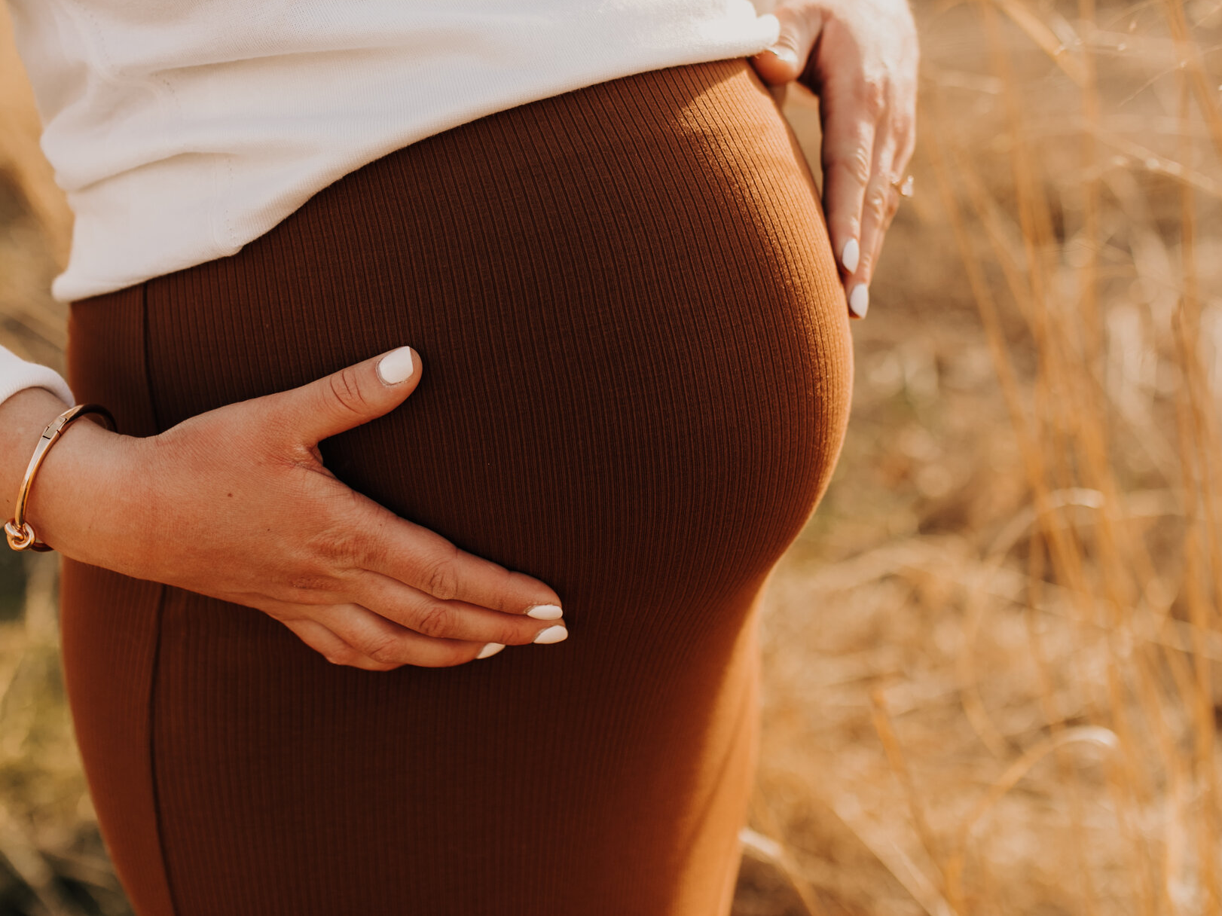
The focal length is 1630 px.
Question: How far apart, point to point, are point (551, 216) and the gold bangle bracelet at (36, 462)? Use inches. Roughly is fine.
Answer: 8 in

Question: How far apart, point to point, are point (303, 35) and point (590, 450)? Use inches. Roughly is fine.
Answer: 7 in

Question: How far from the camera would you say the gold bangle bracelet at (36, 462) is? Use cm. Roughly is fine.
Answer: 57 cm

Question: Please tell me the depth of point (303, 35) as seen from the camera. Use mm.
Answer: 566 mm

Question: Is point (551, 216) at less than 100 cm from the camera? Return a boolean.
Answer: true

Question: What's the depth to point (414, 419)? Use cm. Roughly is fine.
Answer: 58 cm

